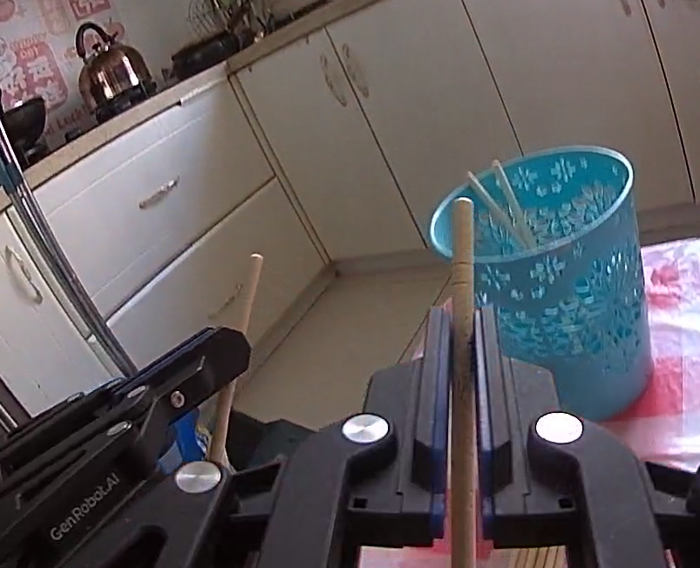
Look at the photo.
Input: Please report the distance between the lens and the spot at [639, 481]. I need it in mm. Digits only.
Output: 65
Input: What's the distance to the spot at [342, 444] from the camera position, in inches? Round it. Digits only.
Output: 3
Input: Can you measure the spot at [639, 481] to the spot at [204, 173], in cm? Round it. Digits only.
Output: 146
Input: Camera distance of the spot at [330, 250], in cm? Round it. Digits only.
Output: 173
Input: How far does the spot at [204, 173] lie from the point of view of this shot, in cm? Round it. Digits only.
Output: 141
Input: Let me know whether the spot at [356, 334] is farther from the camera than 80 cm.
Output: Yes.
